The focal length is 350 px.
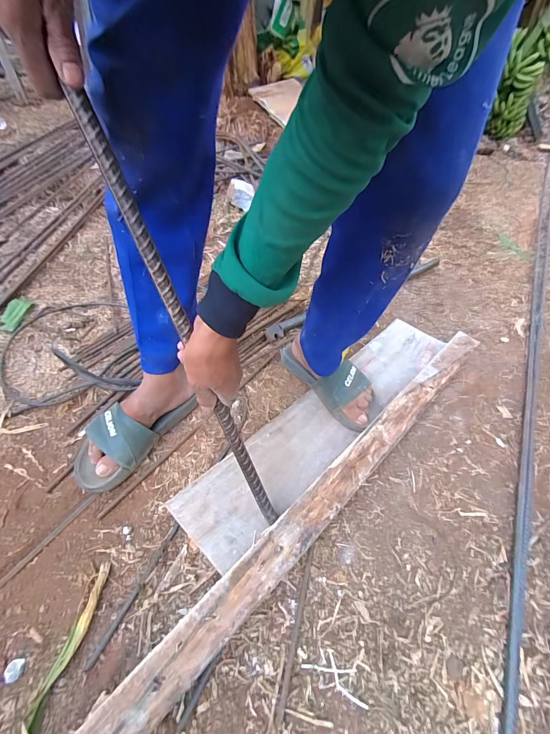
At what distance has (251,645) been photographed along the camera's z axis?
0.459m

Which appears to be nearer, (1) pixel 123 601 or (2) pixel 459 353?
(1) pixel 123 601

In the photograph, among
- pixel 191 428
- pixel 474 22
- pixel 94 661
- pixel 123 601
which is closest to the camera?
pixel 474 22

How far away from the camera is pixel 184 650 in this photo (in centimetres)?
39.0

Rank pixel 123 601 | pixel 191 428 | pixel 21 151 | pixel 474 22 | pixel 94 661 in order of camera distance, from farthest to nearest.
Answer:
1. pixel 21 151
2. pixel 191 428
3. pixel 123 601
4. pixel 94 661
5. pixel 474 22

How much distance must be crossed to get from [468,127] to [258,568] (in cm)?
54.7

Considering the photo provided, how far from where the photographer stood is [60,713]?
393 mm

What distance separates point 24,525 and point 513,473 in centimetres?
85.4

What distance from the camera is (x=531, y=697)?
17.29 inches

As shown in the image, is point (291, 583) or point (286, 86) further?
point (286, 86)

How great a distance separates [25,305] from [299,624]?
0.887 metres

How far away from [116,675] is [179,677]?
107 mm

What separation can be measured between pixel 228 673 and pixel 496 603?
39.4 cm

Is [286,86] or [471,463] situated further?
[286,86]

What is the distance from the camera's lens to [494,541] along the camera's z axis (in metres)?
0.578

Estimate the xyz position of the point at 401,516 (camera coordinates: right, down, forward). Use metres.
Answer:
(0.214, 0.255, 0.590)

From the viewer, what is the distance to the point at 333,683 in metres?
0.438

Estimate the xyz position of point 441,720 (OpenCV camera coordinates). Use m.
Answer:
(0.203, 0.433, 0.421)

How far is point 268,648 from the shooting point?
17.94 inches

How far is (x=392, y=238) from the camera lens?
16.05 inches

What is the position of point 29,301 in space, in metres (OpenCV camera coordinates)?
(-0.603, -0.159, 0.841)

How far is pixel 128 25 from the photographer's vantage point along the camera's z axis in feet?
1.048

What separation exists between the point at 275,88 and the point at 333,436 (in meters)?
2.059
